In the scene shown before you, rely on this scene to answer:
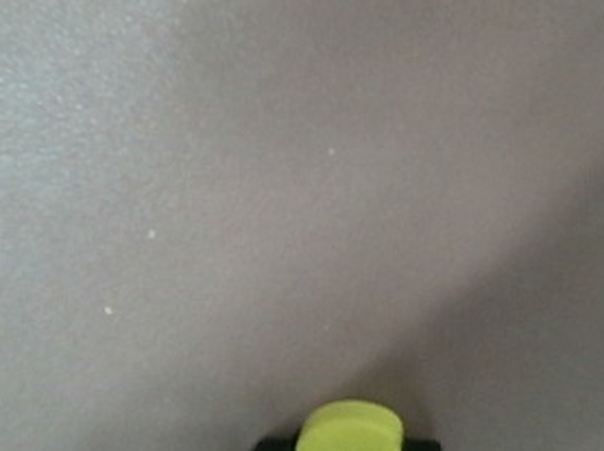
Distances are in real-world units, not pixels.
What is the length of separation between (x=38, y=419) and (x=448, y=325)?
0.254 feet

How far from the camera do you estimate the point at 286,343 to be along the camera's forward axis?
15.6 centimetres

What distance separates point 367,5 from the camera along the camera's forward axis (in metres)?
0.141

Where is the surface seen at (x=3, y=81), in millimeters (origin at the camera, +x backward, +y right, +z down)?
(-149, -50, -25)

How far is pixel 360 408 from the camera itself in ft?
0.507

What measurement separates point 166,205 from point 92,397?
3.9 cm

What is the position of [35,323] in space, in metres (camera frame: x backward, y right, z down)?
(-0.159, -0.047, 0.017)

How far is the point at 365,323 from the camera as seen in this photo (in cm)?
15.4

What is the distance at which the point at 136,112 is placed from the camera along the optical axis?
14.9 cm

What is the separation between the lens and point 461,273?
150 millimetres

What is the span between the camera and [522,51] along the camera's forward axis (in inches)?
5.52

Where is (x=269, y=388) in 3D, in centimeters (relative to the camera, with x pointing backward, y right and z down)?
(-15.9, -0.5, 3.0)

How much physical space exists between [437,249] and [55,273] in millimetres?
68

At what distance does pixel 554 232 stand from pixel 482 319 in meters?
0.021

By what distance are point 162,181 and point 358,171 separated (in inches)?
1.35

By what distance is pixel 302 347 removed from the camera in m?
0.156

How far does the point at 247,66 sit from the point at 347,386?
61 millimetres

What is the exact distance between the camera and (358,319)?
154mm
